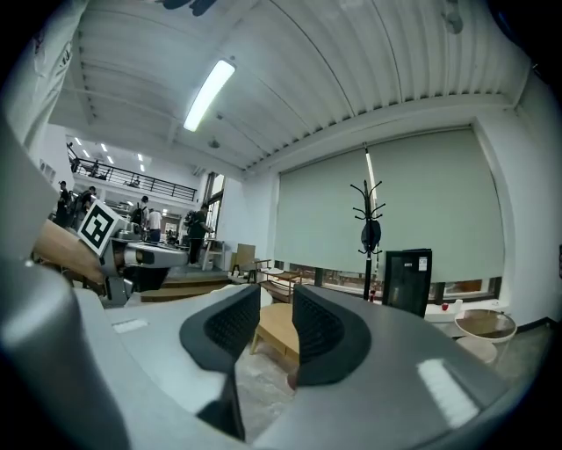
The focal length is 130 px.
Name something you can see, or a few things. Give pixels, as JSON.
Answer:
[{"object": "railed mezzanine", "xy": [134, 183]}]

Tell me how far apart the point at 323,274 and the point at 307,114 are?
246.2 cm

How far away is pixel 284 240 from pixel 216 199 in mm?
4147

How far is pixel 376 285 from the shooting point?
1417 mm

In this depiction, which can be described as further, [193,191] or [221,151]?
[193,191]

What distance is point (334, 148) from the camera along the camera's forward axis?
6.391 ft

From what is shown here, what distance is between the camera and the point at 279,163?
2599 mm

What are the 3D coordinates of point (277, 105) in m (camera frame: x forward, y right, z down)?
(1.516, -0.017, -1.574)

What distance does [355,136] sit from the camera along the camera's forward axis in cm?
164.7

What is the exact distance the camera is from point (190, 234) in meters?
2.89

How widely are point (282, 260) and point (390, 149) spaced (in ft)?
8.22

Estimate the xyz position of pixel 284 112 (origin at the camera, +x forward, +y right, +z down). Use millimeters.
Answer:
(1619, 84, -1554)

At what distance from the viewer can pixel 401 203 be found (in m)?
1.29

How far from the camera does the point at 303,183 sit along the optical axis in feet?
7.74

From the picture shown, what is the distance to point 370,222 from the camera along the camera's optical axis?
1.12 meters

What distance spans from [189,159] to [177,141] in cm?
45.4

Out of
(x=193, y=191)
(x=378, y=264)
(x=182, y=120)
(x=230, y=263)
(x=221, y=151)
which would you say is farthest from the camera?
(x=193, y=191)

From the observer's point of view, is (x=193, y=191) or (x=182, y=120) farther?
(x=193, y=191)
